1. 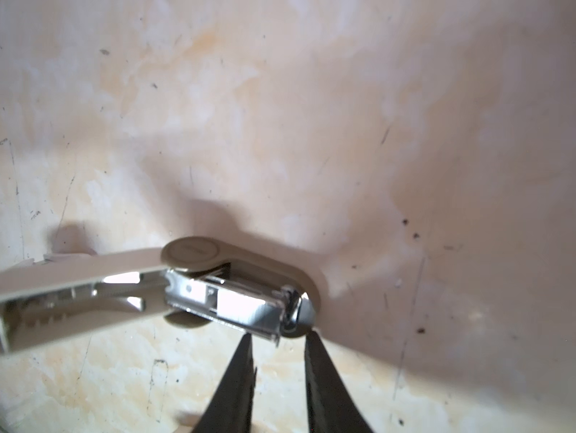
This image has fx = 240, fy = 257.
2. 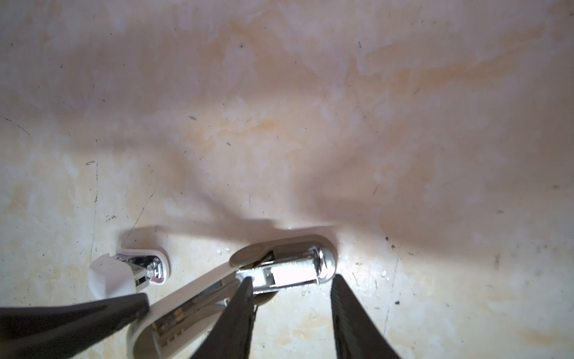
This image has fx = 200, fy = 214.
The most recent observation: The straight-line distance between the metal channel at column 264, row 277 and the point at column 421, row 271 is 3.6 inches.
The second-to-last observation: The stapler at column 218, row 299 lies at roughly 3.6 inches from the camera.
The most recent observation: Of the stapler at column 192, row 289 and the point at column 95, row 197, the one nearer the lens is the stapler at column 192, row 289.
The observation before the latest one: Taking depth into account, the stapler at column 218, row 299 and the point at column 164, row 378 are 4.1 inches apart.
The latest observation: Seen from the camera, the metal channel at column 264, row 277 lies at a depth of 4.8 inches.
